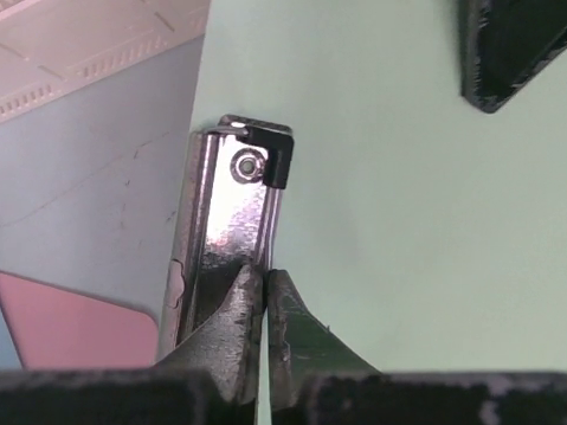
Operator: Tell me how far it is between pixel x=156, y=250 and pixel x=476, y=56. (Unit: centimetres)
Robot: 22.8 centimetres
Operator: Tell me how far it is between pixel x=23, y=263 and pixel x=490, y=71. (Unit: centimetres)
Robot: 31.3 centimetres
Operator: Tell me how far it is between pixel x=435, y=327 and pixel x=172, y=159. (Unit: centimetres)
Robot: 20.9 centimetres
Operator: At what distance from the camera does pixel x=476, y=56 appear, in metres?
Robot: 0.151 metres
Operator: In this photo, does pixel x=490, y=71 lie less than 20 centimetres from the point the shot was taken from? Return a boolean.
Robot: True
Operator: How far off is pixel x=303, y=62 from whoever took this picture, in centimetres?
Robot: 15.9 centimetres
